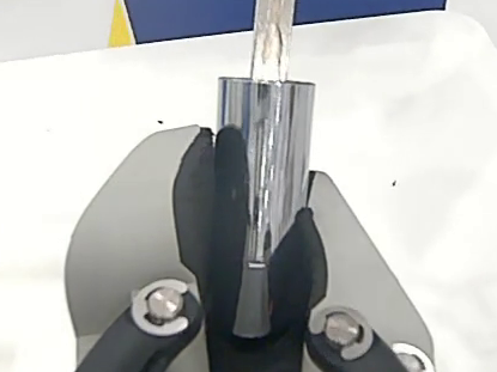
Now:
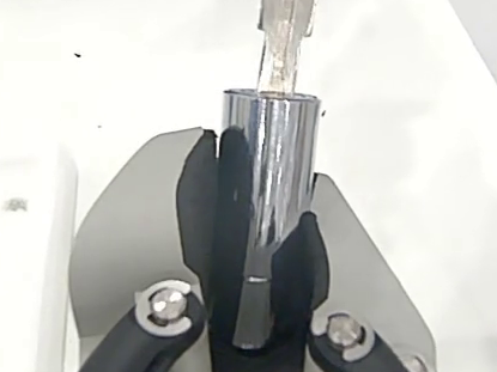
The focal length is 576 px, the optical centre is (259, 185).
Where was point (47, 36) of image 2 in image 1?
[132, 104]
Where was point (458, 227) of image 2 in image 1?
out of view
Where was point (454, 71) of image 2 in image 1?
out of view
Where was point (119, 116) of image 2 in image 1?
hidden
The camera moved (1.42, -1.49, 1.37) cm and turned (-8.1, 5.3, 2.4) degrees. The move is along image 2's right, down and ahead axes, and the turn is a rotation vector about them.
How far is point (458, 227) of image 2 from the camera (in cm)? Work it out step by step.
Same point in image 1: out of view, so can't triangulate
Depth by eye ≈ 41.6 cm
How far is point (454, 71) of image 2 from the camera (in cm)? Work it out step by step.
Same point in image 1: out of view, so can't triangulate
Depth by eye ≈ 50.2 cm
